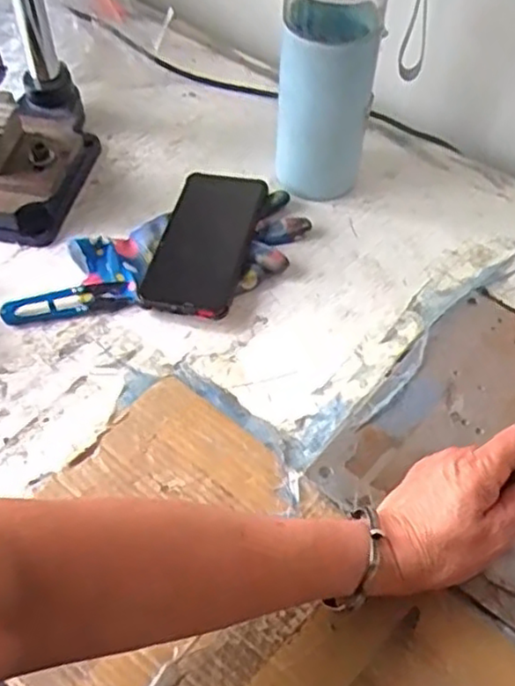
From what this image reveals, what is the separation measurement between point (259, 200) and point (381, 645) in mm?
389

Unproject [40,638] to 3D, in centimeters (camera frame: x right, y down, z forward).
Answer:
(-9.7, 13.2, 29.9)

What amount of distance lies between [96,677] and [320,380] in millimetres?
259

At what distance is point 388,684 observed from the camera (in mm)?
389

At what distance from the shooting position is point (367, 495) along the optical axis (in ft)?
1.511

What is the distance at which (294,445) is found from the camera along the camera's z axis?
1.620 ft

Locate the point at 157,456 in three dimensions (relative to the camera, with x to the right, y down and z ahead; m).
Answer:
(-0.070, 0.080, 0.482)

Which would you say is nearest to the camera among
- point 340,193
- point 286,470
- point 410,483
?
point 410,483

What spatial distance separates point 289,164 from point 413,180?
0.124 meters

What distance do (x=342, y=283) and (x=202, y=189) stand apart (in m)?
0.156

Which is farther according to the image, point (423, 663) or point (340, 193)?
point (340, 193)

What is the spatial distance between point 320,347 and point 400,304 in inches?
3.24

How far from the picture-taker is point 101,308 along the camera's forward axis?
1.847ft

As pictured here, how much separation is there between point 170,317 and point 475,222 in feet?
0.948

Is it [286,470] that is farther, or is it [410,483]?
[286,470]

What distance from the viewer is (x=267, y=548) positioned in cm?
33.7

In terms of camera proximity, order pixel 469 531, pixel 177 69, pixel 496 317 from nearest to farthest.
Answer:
pixel 469 531, pixel 496 317, pixel 177 69

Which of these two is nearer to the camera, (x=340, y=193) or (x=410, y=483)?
(x=410, y=483)

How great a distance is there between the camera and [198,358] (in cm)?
54.0

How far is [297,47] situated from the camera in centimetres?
55.3

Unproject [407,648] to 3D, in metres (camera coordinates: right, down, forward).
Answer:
(0.091, 0.185, 0.404)

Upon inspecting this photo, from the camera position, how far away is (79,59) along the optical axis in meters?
0.747

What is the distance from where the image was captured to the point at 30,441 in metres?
0.495
